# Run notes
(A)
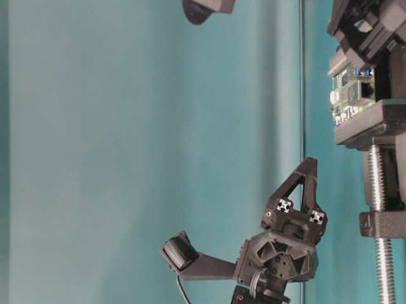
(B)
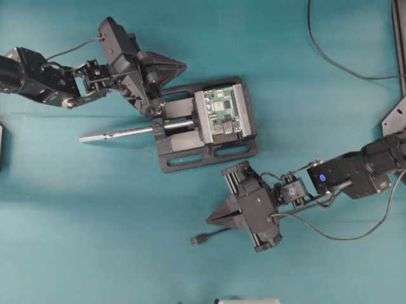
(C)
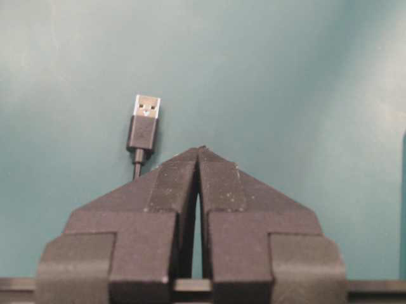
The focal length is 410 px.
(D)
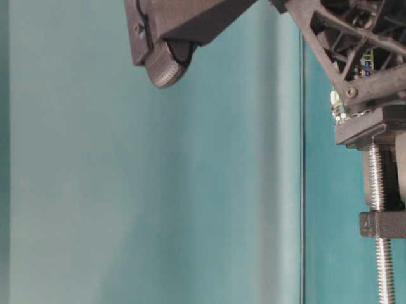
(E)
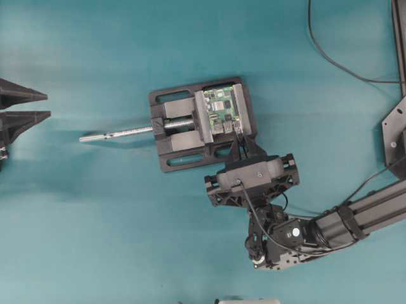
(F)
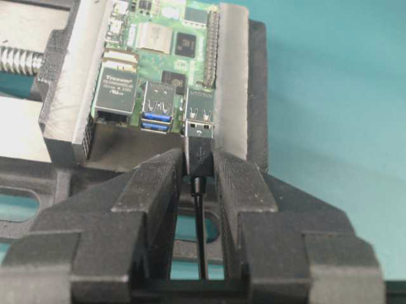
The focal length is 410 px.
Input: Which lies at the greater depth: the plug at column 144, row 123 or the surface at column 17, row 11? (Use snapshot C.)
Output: surface at column 17, row 11
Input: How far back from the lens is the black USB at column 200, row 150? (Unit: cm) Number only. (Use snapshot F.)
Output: 17.1
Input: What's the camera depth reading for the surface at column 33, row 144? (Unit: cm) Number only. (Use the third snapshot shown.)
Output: 21.5
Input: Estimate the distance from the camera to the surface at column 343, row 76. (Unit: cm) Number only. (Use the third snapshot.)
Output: 25.3
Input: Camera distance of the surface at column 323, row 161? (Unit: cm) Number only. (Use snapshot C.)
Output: 22.6
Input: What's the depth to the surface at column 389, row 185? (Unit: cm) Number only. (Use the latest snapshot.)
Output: 25.5
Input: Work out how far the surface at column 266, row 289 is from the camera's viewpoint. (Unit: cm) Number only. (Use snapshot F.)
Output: 7.3
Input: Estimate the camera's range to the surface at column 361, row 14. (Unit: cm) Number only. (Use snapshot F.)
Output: 32.3
